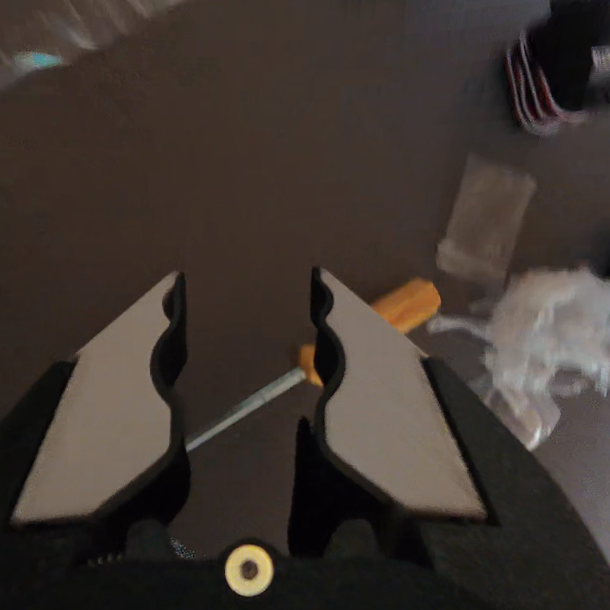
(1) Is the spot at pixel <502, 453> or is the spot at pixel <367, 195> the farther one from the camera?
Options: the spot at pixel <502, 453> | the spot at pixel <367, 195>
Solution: the spot at pixel <367, 195>
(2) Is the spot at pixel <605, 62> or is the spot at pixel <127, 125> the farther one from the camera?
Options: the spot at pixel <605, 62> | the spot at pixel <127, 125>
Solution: the spot at pixel <605, 62>
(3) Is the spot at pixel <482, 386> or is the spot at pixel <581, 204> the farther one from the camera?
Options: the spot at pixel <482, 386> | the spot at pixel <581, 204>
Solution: the spot at pixel <581, 204>
